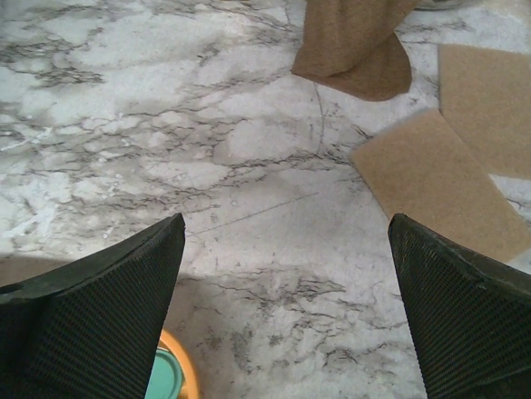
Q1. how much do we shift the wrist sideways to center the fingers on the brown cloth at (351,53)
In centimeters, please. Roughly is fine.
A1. Right by 5 centimeters.

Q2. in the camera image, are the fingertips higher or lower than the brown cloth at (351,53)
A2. Lower.

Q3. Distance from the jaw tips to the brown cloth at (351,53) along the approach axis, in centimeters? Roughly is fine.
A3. 19 centimeters.

